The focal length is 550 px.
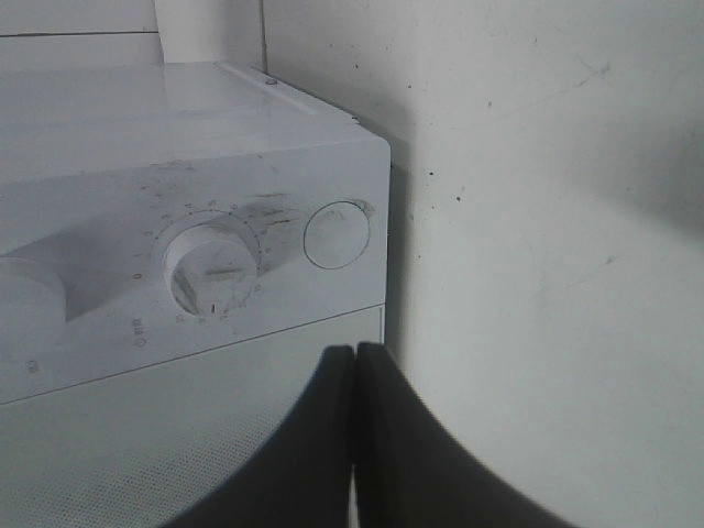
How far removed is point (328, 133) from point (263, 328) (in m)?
0.10

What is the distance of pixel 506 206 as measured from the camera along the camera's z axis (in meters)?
0.22

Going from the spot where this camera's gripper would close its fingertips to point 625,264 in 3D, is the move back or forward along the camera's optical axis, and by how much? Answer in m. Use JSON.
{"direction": "forward", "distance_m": 0.054}

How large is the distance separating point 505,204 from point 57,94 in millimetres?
283

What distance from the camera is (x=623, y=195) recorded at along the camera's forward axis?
17.1cm

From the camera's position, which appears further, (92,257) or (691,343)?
(92,257)

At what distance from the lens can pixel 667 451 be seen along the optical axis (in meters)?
0.17

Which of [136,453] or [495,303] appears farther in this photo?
[136,453]

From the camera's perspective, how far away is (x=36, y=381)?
0.754 ft

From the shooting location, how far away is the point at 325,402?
0.09m

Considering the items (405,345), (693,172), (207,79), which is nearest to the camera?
(693,172)

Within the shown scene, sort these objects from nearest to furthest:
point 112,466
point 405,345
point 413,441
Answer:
point 413,441 → point 112,466 → point 405,345

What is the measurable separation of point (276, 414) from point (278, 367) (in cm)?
3.0

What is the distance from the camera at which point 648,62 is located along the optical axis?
0.16 m

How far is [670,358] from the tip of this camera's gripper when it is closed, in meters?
0.10

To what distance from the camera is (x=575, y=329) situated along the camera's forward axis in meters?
0.20

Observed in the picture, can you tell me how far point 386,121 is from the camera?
0.974ft

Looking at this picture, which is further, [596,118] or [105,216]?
[105,216]

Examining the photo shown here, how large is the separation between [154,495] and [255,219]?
0.504 feet

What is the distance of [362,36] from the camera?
0.31 meters

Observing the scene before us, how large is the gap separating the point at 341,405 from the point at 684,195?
0.392ft

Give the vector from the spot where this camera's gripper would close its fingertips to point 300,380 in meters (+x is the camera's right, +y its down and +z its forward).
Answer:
(-0.027, 0.042, 0.172)

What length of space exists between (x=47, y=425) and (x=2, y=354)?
5.2cm

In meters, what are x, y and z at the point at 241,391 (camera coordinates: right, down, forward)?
(-0.056, 0.075, 0.279)

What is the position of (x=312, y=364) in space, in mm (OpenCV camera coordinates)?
(-21, 65, 292)

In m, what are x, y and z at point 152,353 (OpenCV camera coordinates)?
(-0.090, 0.050, 0.248)

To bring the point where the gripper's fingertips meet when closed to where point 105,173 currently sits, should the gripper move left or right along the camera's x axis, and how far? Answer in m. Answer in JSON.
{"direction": "left", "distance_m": 0.094}
